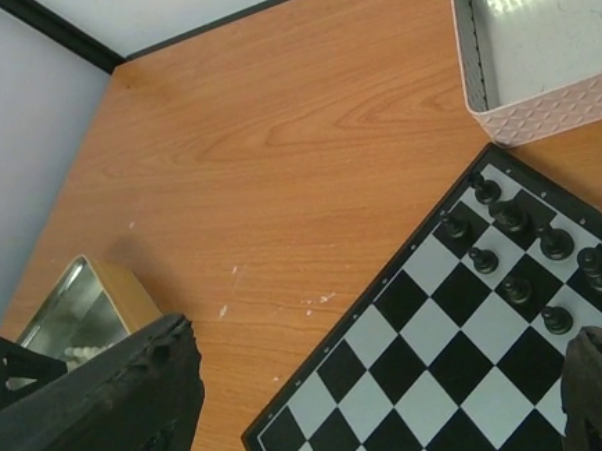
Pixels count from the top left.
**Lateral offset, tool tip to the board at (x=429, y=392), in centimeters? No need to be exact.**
Right by 3cm

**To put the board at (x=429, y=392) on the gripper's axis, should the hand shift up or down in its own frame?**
Down

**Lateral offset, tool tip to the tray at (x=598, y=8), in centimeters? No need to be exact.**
Right by 16cm

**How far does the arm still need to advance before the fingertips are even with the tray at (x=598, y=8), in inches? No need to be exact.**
~13in

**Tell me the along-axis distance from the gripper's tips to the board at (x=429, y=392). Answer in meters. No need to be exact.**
~0.16m

